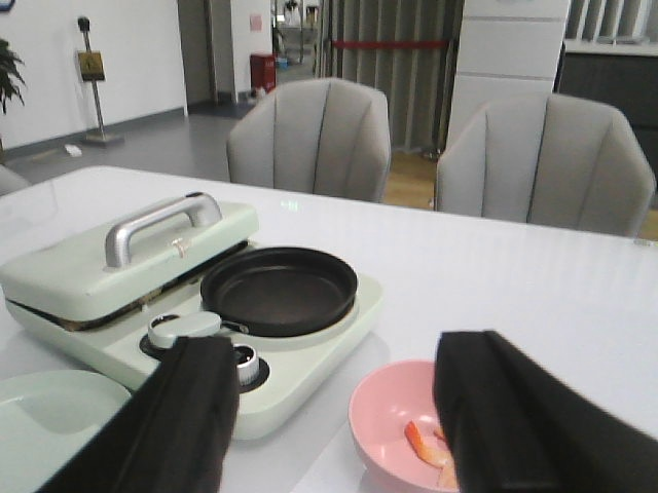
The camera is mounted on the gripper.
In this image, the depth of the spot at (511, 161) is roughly 125.2 centimeters.
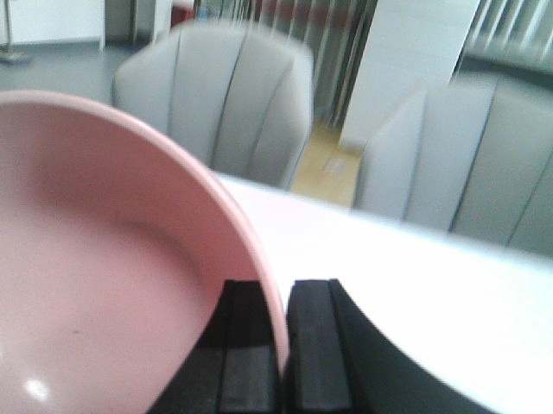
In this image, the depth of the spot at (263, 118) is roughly 96.4 centimeters.
